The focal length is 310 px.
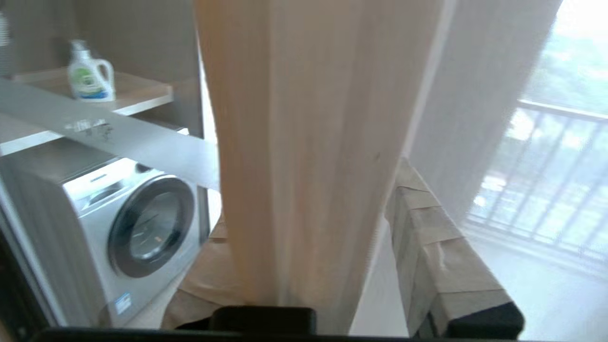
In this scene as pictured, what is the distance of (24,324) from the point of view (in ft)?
3.14

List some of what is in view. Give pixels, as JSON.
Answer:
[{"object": "detergent bottle", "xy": [88, 76]}]

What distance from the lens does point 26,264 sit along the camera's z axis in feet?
2.71

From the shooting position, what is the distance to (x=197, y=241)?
167.5 centimetres

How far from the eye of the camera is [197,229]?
1652mm

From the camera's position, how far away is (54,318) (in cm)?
95.8

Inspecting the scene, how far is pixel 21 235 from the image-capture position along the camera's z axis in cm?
80.6
